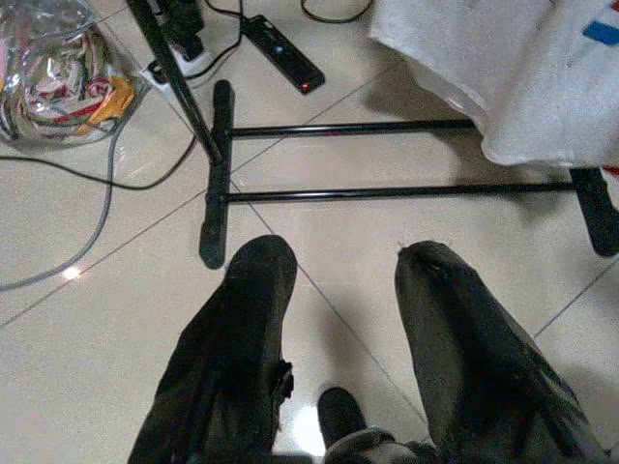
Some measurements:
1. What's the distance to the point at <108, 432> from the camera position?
623 mm
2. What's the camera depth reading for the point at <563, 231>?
695 mm
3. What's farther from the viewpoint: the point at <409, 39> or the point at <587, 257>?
the point at <587, 257>
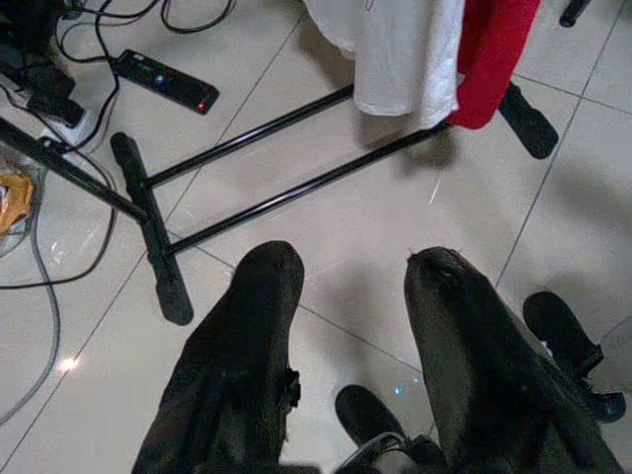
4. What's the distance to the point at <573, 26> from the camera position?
767 mm
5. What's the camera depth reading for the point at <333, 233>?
697 mm
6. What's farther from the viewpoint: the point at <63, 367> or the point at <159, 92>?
the point at <159, 92>
